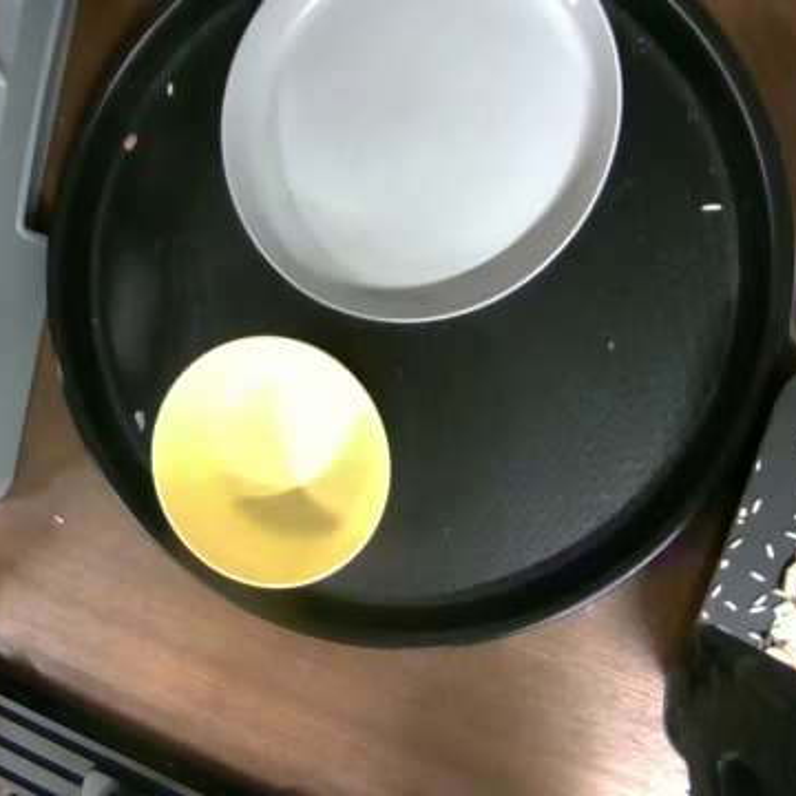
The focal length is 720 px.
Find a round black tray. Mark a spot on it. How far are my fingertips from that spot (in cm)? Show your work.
Where the fingertips would meet: pixel (324, 659), depth ≈ 9.5 cm
Round black tray: pixel (569, 399), depth ≈ 34.7 cm
Forward = object depth - fingertip depth = 34.7 - 9.5 = 25.2 cm
Right of the fingertips ≈ 11.8 cm
Down from the fingertips ≈ -3.3 cm
Straight-line distance = √(forward² + right² + down²) = √(25.2² + 11.8² + (-3.3)²) = 28.0 cm
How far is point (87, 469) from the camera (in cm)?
42.9
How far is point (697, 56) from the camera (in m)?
0.305
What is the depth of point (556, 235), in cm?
33.6
